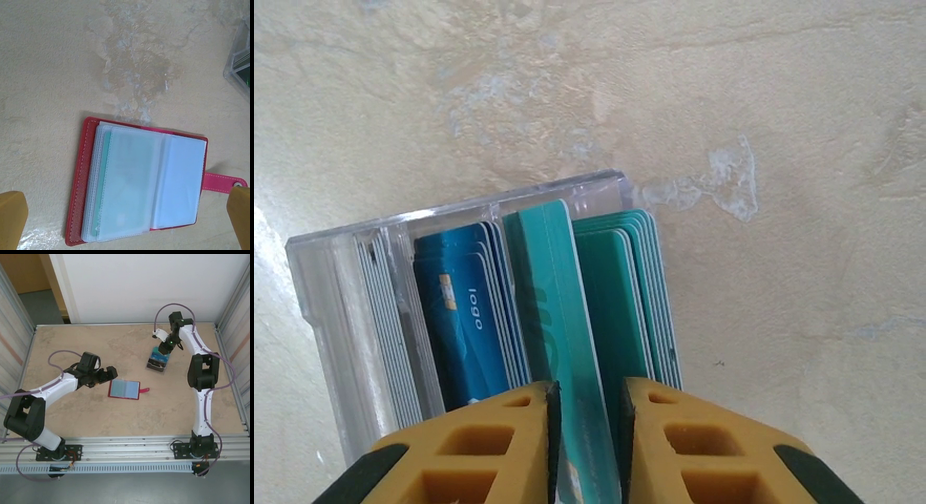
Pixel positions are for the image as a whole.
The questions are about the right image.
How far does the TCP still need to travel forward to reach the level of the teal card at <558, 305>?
0.4in
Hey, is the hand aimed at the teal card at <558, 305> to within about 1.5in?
yes
